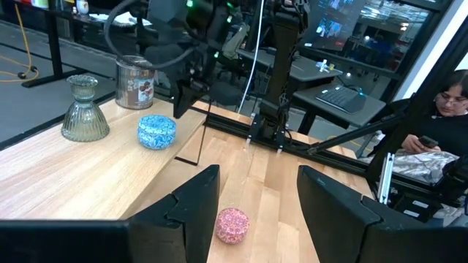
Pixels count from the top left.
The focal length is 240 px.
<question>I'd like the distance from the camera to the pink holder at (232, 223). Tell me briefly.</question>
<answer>Looks like 44.0cm.</answer>
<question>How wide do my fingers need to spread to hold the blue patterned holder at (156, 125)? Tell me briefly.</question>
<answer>Best guess: 5.9cm.</answer>
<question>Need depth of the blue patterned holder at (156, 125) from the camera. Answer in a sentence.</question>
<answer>It's 39.0cm away.</answer>
